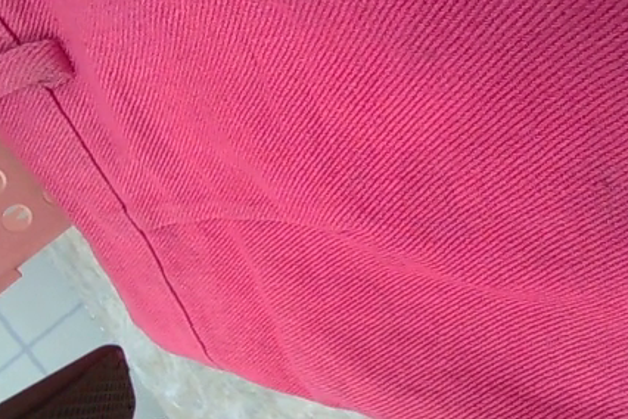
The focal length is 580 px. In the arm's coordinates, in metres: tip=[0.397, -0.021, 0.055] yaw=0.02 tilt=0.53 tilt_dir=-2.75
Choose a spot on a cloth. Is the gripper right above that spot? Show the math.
Cloth: at (447, 118)
Spot straight below the gripper: (506, 214)
Gap right in the image ≈ -0.015 m
Gap up in the image ≈ 0.021 m
Image right, in the arm's axes = (cos(yaw), sin(yaw)) = (cos(0.02), sin(0.02)) = (1.000, 0.020)
Image up, in the arm's axes = (-sin(yaw), cos(yaw)) = (-0.020, 1.000)
Move = gap right × image right + gap up × image up = -0.015 × (1.000, 0.020) + 0.021 × (-0.020, 1.000) = (-0.015, 0.021) m
Goal = tip + move = (0.397, -0.021) + (-0.015, 0.021) = (0.382, 0.000) m
Distance to move = √((-0.015)² + 0.021²) = 0.026 m
Lined up (within 0.02 m)? 0.026 ≥ 0.02, so no
